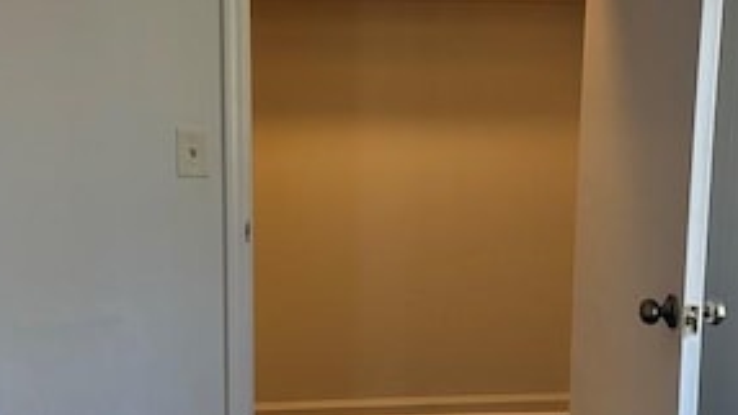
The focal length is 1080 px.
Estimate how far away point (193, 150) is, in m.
2.561
